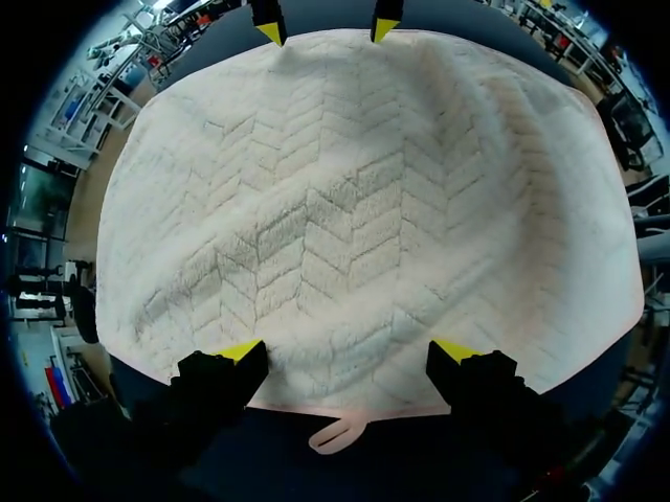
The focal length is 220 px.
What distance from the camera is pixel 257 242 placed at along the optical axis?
112mm

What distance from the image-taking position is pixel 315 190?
0.112 m

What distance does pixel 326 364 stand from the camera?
0.108 meters

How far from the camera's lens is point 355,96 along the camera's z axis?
0.118 meters

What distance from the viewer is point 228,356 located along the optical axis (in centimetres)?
8.0

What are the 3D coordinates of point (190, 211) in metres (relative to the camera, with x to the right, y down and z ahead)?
(-0.101, -0.031, 0.119)

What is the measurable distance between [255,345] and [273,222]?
0.207 ft

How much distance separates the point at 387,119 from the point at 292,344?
0.461 ft

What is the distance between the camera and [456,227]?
0.108m

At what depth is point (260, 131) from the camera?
0.395 ft

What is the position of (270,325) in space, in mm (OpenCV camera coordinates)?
(-39, 36, 110)

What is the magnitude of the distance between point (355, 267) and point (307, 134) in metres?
0.084

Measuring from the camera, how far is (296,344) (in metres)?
0.108

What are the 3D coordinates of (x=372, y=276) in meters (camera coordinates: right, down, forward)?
(0.014, 0.009, 0.108)

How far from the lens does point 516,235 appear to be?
4.15 inches

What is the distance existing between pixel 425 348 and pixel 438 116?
5.71 inches

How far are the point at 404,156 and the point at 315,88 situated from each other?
0.082 meters

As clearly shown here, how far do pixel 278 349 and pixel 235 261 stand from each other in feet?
0.177

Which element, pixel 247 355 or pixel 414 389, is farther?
pixel 414 389

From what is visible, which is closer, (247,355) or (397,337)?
(247,355)
